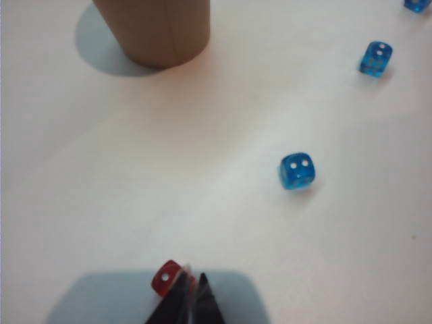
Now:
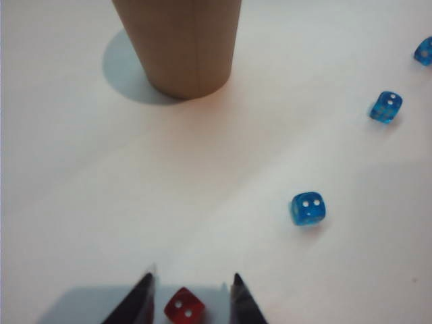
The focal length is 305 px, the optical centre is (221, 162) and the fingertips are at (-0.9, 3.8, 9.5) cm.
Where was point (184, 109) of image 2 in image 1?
[162, 78]
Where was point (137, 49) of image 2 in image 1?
[108, 22]
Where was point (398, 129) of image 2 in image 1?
[390, 82]
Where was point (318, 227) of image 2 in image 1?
[309, 190]
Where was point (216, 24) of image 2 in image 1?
out of view
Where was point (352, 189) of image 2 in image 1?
[342, 147]
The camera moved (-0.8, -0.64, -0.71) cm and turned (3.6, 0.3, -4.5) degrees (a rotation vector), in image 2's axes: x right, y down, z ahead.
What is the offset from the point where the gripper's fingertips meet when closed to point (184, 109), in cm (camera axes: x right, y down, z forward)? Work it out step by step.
Match in image 1: (162, 78)
Lens distortion: small
With the camera's turn undone = (162, 78) rotated by (-3.6, -0.3, 4.5) degrees = (167, 94)
Parallax in x = 167 - 184 = -17 px
Pixels from centre = 167 - 221 = -54 px
Depth = (focal length × move right - pixels from centre × move ahead) / parallax = (305 × (-0.8) - (-54) × (-0.71)) / (-17) = (-244 - 38.34) / (-17) = -282.34 / (-17) = 16.6 cm
Right of the camera = (x - centre x) × depth / focal length = (184 - 221) × 16.6 / 305 = -2.0 cm
Down from the camera = (y - centre y) × depth / focal length = (109 - 162) × 16.6 / 305 = -2.9 cm
Offset = (right, down, depth) - fingertips = (-2.0, -2.9, 16.6) - (-0.9, 3.8, 9.5) = (-1.1, -6.7, 7.1) cm
Between the fingers? no
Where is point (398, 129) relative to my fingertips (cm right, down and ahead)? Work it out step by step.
Match in image 1: (390, 82)
Lens distortion: small
With the camera's turn undone = (390, 82) rotated by (-3.6, -0.3, 4.5) degrees = (391, 115)
Parallax in y = 115 - 129 = -14 px
Pixels from centre = 115 - 162 = -47 px
Depth = (focal length × move down - pixels from centre × move ahead) / parallax = (305 × (-0.64) - (-47) × (-0.71)) / (-14) = (-195.2 - 33.37) / (-14) = -228.57 / (-14) = 16.3 cm
Right of the camera = (x - centre x) × depth / focal length = (398 - 221) × 16.3 / 305 = 9.5 cm
Down from the camera = (y - centre y) × depth / focal length = (129 - 162) × 16.3 / 305 = -1.8 cm
Offset = (right, down, depth) - fingertips = (9.5, -1.8, 16.3) - (-0.9, 3.8, 9.5) = (10.4, -5.6, 6.8) cm
Between the fingers? no
